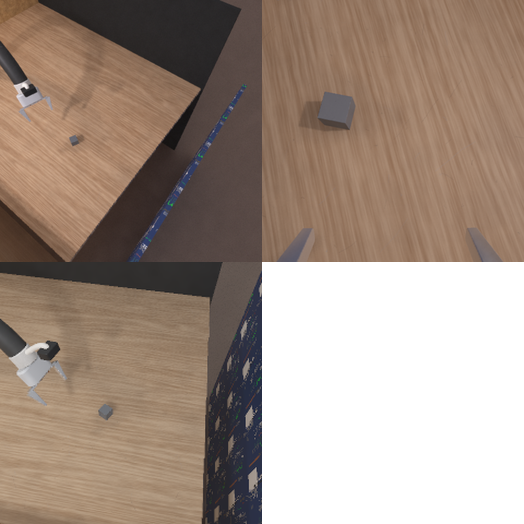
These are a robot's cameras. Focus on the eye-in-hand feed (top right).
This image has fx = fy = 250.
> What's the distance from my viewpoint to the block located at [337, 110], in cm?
29.3 centimeters.
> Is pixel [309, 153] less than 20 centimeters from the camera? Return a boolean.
False
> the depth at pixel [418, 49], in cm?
35.1 centimeters.
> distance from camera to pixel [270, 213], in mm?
297 millimeters.
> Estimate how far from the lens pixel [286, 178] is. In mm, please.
307 millimeters.
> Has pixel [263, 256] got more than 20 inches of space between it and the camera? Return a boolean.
False
